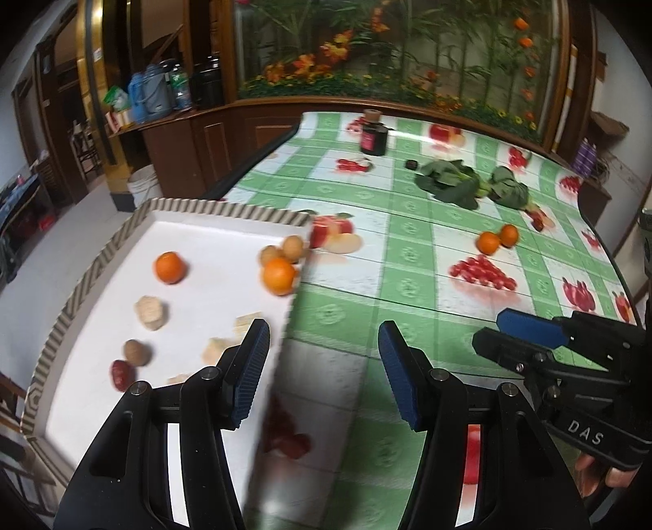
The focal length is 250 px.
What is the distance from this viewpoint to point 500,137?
921mm

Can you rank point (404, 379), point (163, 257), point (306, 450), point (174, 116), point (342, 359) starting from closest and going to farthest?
point (404, 379)
point (306, 450)
point (342, 359)
point (163, 257)
point (174, 116)

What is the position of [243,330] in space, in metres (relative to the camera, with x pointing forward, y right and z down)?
(0.172, -0.058, 0.046)

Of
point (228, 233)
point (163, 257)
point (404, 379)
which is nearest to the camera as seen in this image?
point (404, 379)

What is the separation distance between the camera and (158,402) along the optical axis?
0.063m

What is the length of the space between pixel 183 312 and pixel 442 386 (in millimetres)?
215

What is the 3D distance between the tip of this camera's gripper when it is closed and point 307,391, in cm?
7.0

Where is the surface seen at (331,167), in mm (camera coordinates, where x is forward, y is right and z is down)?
(418, 15, -173)

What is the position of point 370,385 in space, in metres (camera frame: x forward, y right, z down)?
(0.173, 0.036, 0.090)

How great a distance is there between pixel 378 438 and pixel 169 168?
168.7 cm

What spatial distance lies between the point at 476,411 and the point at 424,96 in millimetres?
1363

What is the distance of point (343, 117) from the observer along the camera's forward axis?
0.533 metres

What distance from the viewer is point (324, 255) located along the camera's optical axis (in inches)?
10.59

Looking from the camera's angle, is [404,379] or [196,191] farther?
[196,191]

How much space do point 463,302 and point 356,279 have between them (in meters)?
0.114

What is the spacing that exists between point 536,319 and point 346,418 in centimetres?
14.8

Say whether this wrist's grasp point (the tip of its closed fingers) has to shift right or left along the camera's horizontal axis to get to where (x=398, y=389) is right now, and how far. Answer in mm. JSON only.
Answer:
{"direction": "right", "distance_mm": 28}

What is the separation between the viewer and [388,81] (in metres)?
0.984

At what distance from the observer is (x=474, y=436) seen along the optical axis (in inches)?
5.24

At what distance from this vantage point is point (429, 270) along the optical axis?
25.5 cm

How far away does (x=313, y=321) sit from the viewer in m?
0.213

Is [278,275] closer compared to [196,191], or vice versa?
[278,275]

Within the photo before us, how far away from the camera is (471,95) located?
91.1 centimetres

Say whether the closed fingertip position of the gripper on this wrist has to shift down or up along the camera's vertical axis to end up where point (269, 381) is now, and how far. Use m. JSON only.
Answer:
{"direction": "down", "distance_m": 0.050}

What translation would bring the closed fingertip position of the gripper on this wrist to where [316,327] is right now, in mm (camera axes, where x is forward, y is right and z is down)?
(79, -6, 17)

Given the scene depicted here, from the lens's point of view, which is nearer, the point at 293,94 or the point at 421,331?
the point at 421,331

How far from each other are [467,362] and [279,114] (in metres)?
1.340
